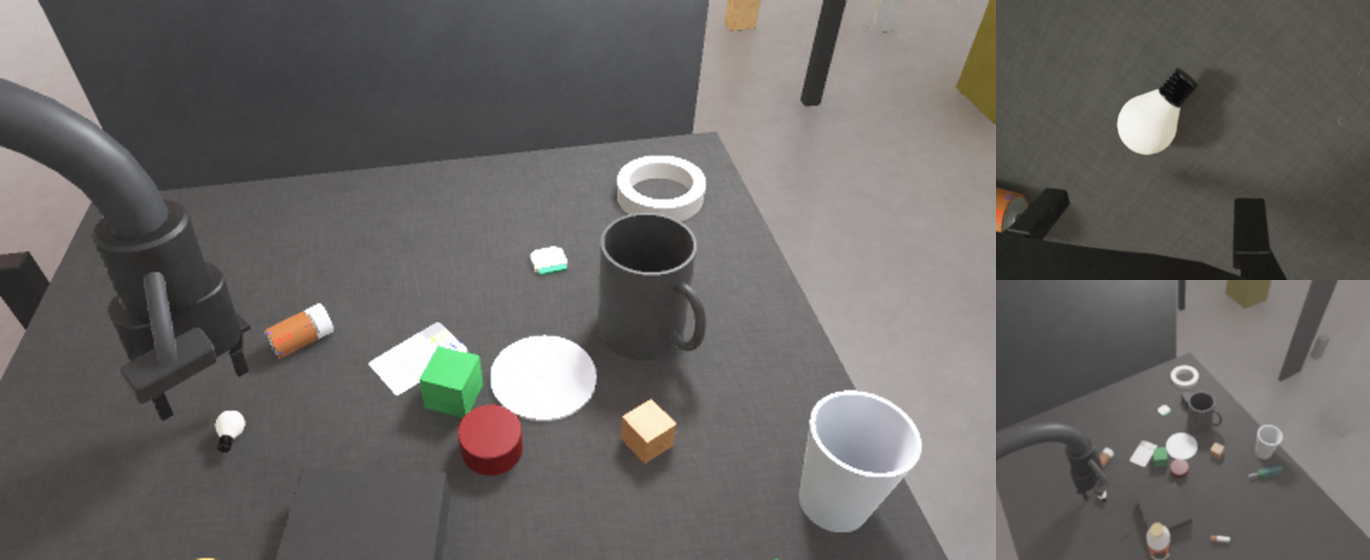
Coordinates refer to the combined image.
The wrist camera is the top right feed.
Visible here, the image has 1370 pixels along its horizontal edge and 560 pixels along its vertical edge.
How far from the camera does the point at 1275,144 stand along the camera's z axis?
6.14 inches

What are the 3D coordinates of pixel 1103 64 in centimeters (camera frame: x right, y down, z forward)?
(-3.7, -3.4, 14.8)

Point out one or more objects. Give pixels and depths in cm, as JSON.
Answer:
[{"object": "bulb", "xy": [1155, 115], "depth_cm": 13.1}]

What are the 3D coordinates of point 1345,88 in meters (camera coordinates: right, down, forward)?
(0.076, -0.024, 0.143)

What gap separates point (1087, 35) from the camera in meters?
0.14

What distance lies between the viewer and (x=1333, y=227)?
17.2 cm

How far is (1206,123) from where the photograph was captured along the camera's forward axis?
0.15 meters

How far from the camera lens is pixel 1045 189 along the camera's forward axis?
124mm

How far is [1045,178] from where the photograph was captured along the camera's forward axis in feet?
0.56

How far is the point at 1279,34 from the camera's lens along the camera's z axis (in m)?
0.14

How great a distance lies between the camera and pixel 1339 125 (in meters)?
0.15
